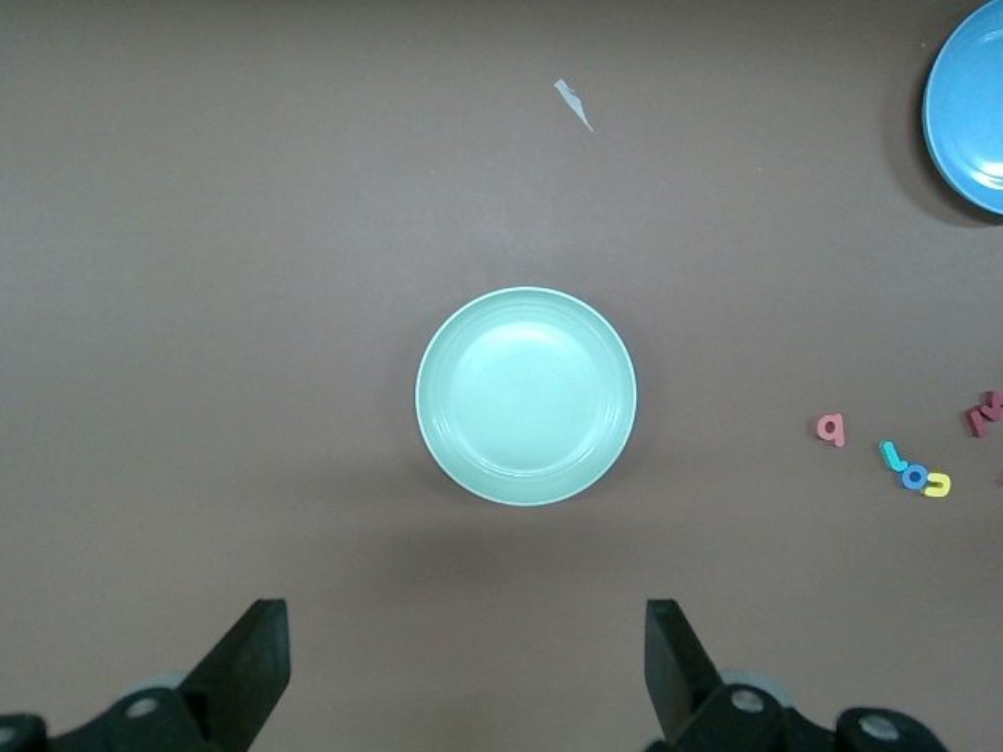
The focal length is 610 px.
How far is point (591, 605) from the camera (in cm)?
58.5
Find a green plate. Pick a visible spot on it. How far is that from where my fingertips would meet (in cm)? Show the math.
Where the fingertips would meet: at (468, 612), depth ≈ 16.4 cm
Green plate: at (527, 387), depth ≈ 56.2 cm
Forward = object depth − fingertip depth = 56.2 − 16.4 = 39.8 cm
Right of the fingertips ≈ 3.0 cm
Down from the fingertips ≈ -5.8 cm
Straight-line distance = √(forward² + right² + down²) = √(39.8² + 3.0² + (-5.8)²) = 40.3 cm
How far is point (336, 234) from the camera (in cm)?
55.1
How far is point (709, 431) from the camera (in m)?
0.575
